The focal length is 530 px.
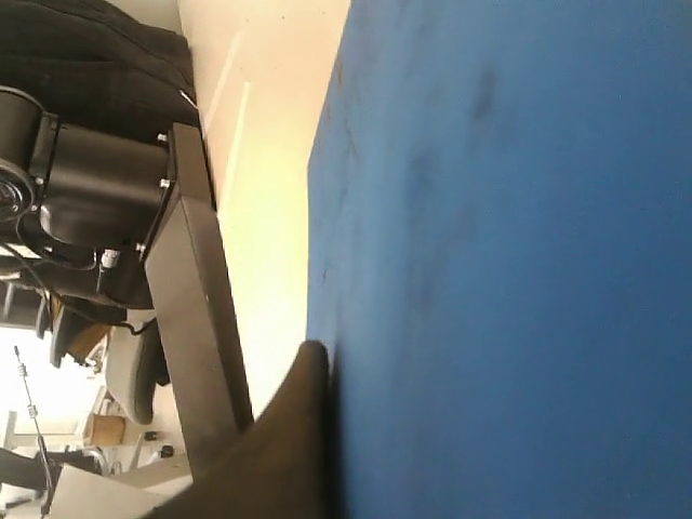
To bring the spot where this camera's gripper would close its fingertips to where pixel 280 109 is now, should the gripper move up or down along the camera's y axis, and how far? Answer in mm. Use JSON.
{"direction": "up", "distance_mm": 117}

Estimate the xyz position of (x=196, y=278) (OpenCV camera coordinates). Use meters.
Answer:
(-0.116, 0.033, 0.419)

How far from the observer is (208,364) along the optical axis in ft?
1.345

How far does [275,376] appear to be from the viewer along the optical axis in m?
0.281

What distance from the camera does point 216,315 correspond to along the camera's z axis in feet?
1.316

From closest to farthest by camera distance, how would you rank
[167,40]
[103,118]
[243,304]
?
[243,304]
[103,118]
[167,40]

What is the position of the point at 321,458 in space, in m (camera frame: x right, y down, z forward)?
(-0.003, 0.031, 0.074)

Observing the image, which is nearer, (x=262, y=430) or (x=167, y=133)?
(x=262, y=430)

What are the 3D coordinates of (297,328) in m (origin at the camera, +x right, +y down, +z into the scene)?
(-0.023, 0.046, 0.269)

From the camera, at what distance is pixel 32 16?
19.08 inches

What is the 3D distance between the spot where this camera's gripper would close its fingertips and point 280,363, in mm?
165

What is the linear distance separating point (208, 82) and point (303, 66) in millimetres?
264

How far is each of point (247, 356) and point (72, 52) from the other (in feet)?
1.182

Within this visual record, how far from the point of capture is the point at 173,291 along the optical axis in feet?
1.484

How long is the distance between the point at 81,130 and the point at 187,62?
0.238m

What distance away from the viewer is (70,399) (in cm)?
213.2

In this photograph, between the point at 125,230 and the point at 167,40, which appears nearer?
the point at 125,230

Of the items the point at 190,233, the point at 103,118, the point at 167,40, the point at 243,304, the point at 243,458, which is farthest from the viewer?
the point at 167,40

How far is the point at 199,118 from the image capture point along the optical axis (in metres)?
0.571

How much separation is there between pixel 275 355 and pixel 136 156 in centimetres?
26.3

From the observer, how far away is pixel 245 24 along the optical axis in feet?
1.576

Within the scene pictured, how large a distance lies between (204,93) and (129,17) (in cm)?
13.2

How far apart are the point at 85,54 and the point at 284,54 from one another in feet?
0.818

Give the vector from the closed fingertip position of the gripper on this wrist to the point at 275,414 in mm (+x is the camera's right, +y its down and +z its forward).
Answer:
(-10, -4, -35)

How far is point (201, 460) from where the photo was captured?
43.1 centimetres

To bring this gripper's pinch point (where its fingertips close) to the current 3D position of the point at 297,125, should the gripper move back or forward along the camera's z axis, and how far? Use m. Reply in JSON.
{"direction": "forward", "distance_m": 0.206}

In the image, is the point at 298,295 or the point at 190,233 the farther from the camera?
the point at 190,233
